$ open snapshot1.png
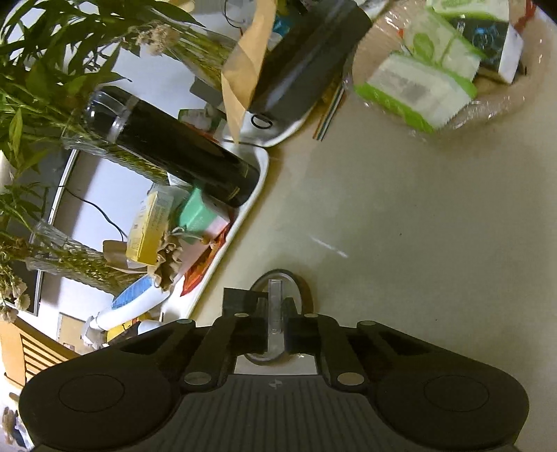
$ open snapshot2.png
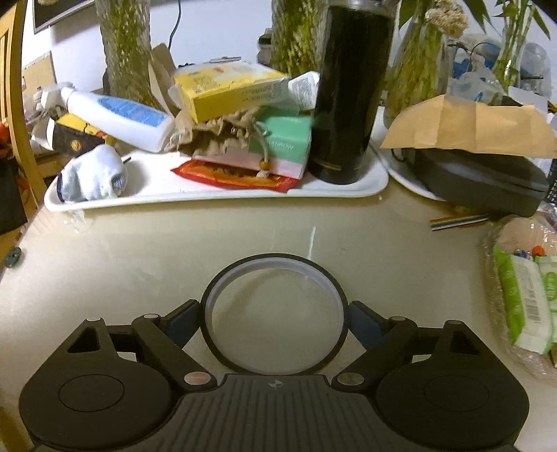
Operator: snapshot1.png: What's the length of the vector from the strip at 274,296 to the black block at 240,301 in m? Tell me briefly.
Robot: Best guess: 0.082m.
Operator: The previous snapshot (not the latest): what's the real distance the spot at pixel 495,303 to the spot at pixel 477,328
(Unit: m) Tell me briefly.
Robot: 0.017m or so.
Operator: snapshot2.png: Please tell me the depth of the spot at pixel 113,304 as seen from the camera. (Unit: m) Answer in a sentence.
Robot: I'd say 0.173m.
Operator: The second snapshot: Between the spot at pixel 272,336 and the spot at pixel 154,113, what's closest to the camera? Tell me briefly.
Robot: Going with the spot at pixel 272,336.
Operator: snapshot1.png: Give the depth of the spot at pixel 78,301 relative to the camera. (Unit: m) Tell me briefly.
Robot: Close to 0.919m.
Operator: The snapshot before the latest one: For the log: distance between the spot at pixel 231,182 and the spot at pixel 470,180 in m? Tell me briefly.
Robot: Best guess: 0.266m.
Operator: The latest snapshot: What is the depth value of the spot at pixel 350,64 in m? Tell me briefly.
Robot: Around 0.185m.
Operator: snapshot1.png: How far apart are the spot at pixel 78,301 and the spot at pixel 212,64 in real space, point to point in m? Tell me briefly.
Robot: ~1.120m
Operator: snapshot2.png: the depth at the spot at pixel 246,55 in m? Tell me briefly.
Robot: 0.659m, roughly.
